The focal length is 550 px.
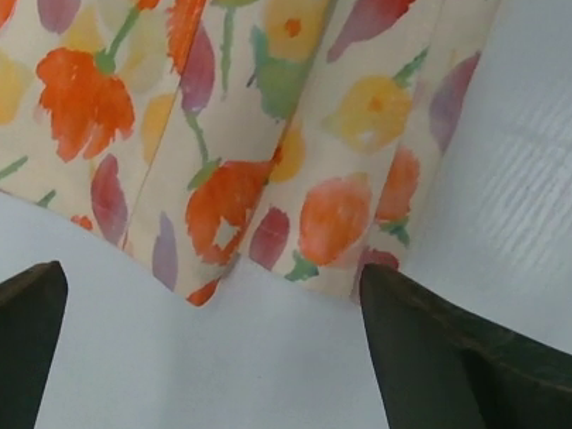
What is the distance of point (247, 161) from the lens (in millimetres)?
195

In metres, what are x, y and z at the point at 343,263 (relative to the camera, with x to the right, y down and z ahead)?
(0.020, 0.017, 0.194)

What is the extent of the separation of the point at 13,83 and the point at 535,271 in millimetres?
202

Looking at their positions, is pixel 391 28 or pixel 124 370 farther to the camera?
pixel 124 370

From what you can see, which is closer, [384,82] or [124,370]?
[384,82]

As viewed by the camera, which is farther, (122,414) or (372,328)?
(122,414)

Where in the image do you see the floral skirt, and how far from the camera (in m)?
[201, 51], 0.190 m

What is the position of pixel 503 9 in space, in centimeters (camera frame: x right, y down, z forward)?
(6.5, -6.2, 17.1)

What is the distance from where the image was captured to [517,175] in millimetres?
186

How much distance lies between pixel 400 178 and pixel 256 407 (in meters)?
0.120

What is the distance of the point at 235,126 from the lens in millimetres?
194

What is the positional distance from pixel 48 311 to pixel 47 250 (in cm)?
11.6

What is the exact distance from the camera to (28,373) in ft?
0.393

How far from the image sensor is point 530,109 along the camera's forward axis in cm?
17.8

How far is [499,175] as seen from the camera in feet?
0.613

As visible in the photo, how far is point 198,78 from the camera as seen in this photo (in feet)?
0.631

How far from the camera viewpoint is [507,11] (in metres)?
0.171

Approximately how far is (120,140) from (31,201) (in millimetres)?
54
